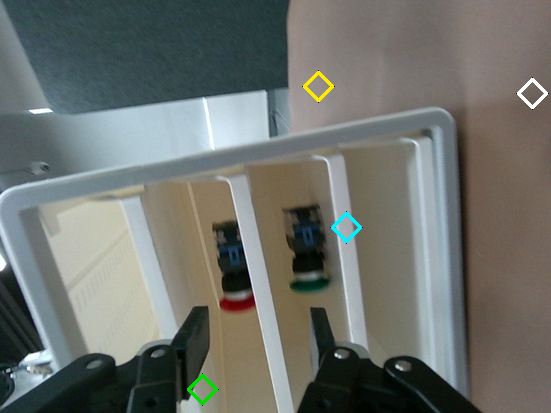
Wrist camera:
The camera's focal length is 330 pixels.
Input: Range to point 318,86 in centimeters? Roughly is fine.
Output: roughly 50 cm
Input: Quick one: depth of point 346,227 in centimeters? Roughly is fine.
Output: roughly 24 cm
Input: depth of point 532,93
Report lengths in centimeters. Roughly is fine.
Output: roughly 18 cm
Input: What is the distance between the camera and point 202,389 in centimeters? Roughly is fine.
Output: roughly 31 cm
